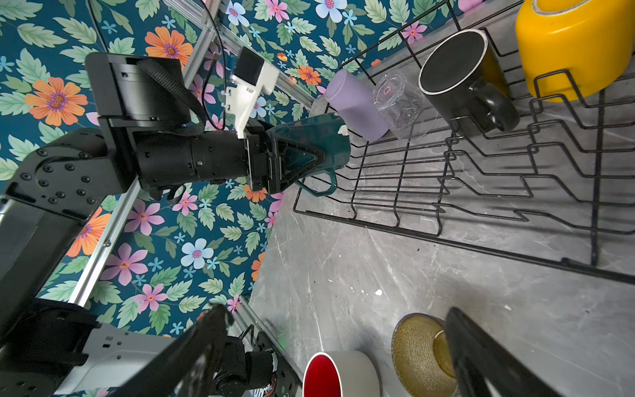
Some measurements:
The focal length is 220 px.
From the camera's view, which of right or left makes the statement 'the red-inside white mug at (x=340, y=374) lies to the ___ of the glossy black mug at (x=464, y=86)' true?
left
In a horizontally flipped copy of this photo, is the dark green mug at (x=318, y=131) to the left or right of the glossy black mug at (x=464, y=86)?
right
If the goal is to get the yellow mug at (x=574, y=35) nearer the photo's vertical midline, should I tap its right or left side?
right
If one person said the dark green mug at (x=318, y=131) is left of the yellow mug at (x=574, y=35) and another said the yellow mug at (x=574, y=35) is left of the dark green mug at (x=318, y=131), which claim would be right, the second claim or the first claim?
the first claim
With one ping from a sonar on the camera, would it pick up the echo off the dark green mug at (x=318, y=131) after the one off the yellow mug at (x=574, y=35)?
yes
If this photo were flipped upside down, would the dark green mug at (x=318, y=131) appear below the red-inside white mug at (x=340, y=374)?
yes
